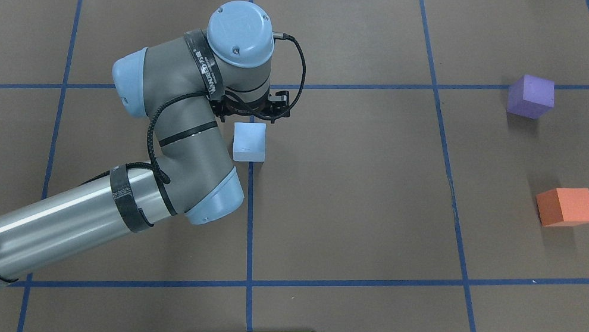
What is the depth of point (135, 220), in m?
0.48
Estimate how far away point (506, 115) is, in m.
0.89
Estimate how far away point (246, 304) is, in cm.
74.4
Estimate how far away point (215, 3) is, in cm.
97.7
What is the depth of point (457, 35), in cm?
94.8
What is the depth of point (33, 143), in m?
0.85
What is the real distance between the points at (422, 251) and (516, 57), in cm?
50.1
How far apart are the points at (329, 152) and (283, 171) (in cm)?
10.4
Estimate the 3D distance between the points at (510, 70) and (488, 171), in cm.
25.7
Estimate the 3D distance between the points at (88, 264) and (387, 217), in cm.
56.7
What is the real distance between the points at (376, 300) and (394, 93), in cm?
42.2
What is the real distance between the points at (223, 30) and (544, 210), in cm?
72.6
